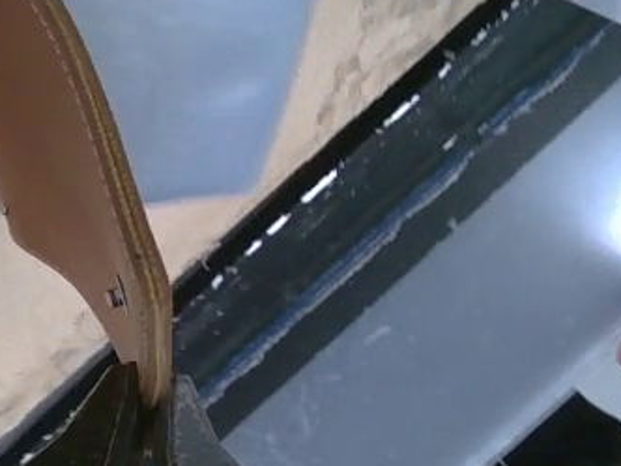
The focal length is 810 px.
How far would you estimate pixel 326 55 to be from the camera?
0.956 ft

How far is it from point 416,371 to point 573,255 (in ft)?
0.467

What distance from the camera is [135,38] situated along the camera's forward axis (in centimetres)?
15.3

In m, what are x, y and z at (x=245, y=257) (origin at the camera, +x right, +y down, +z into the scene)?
(-0.028, 0.010, 0.333)

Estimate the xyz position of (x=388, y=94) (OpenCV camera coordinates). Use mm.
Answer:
(30, -55, 331)

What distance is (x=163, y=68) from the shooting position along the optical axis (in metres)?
0.162

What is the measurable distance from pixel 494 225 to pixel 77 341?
9.90 inches

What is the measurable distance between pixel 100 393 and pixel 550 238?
0.448m

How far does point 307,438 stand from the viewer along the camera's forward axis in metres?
0.493

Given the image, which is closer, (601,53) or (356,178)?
(356,178)

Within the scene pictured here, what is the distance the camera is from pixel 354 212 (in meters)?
0.365

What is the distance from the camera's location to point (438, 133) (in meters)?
0.369

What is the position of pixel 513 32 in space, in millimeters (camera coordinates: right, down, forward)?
(84, -84, 356)

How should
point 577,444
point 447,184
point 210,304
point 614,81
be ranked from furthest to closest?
point 577,444, point 614,81, point 447,184, point 210,304

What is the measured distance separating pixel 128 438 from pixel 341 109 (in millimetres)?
229

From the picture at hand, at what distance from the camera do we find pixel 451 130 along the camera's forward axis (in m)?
0.372

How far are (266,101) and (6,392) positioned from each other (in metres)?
0.178

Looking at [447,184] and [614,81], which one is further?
[614,81]

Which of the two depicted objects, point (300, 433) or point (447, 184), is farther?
point (300, 433)

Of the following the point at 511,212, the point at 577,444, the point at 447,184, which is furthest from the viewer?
the point at 577,444

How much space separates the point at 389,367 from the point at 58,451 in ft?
1.358

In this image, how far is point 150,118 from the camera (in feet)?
0.562

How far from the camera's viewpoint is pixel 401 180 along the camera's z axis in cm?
37.3
